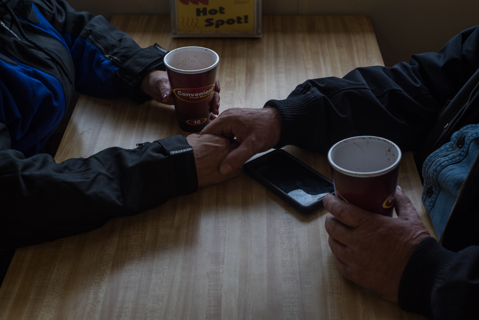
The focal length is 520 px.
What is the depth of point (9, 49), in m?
0.834
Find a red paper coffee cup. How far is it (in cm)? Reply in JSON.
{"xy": [192, 85], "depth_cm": 79.8}
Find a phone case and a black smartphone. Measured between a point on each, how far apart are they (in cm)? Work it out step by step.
Phone case: pixel (278, 190), depth: about 74.9 cm
Black smartphone: pixel (290, 179), depth: about 76.9 cm
Offset in the image plane: about 2.4 cm
Depth offset = 76.9 - 74.9 = 2.0 cm
Distance = sqrt(offset in the image plane^2 + depth offset^2) = sqrt(2.4^2 + 2.0^2) = 3.1 cm
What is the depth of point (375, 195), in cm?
61.0
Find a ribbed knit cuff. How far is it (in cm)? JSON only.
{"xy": [295, 117], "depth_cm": 81.0}
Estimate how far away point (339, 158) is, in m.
0.647
